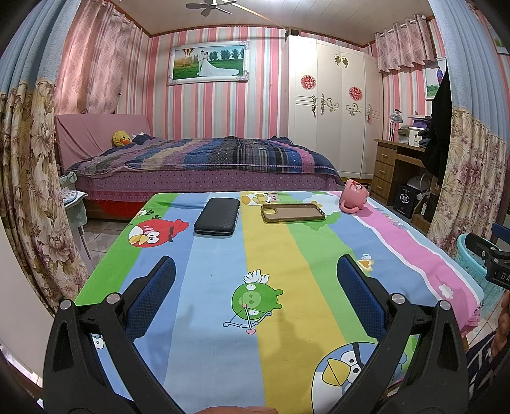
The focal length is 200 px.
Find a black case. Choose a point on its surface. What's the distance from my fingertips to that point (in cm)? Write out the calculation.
Where the fingertips would meet: pixel (254, 253), depth ≈ 13.1 cm
Black case: pixel (216, 219), depth ≈ 40.8 cm
Ahead = object depth - fingertip depth = 40.8 - 13.1 = 27.7 cm
Right of the fingertips ≈ -8.0 cm
Down from the fingertips ≈ 0.0 cm
Distance = √(ahead² + right² + down²) = √(27.7² + (-8.0)² + 0.0²) = 28.8 cm
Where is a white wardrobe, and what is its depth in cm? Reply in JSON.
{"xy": [333, 85], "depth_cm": 226.7}
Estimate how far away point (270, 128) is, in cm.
302.5
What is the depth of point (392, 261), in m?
0.287
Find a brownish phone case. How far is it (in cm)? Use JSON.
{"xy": [286, 213], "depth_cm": 46.8}
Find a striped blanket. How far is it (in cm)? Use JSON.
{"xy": [275, 154], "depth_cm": 125.8}
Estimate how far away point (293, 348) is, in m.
0.163
